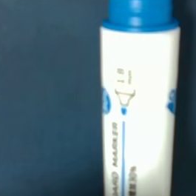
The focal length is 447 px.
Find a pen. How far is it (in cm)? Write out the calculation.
Position in the image: (137, 130)
Edge pixels: (103, 143), (173, 143)
Size in pixels = 173 - 103 = 70 px
True size ~ 1.6 cm
Distance from the camera = focal length * true size / size in pixels = 447 * 1.6 / 70 = 10.2 cm
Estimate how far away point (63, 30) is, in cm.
11.3
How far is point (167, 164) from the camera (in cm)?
10.2
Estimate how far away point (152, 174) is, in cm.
10.0
